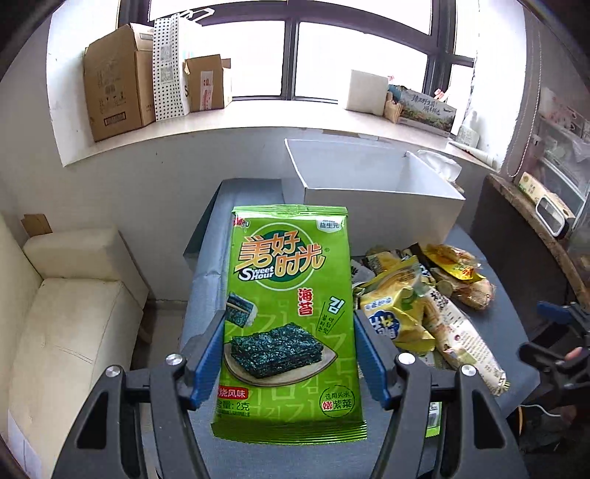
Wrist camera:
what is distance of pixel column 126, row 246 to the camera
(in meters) Pixel column 126, row 246 lies at roughly 0.626 m from the camera.
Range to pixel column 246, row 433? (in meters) Measured from the camera, pixel column 246, row 433 is 0.082 m away.
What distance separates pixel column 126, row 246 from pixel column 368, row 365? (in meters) The direct distance between pixel column 126, row 246 and pixel column 368, row 365 works out to 0.811 m.
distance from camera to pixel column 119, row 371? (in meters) The depth of pixel column 119, row 371 is 0.057 m.
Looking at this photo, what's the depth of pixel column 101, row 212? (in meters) From the lens, pixel column 101, row 212 is about 0.516 m away.
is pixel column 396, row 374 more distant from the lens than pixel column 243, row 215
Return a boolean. False
